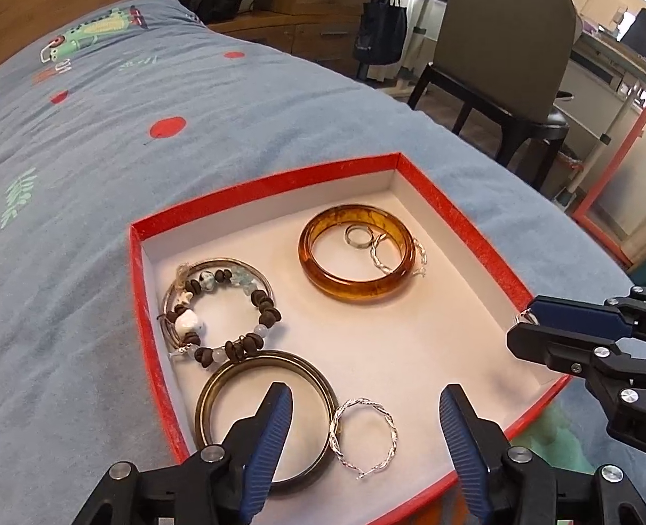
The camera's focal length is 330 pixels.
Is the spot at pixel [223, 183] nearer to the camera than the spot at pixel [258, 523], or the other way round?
the spot at pixel [258, 523]
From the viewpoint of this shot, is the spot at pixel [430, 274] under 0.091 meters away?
no
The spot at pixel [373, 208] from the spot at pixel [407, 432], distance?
approximately 0.150 meters
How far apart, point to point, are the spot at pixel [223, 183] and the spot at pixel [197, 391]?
approximately 0.165 meters
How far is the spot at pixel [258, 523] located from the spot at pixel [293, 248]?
approximately 0.168 meters
